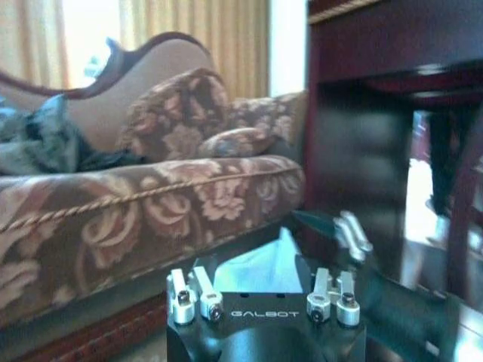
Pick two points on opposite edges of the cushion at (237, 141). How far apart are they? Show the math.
Real size ≈ 38.1 cm
Edge pixels: (202, 143), (273, 141)
Size in the image = √((273 − 202)² + (143 − 141)²) = 71 px
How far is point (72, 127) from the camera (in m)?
1.03
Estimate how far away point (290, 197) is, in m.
1.14
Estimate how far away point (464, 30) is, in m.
0.49
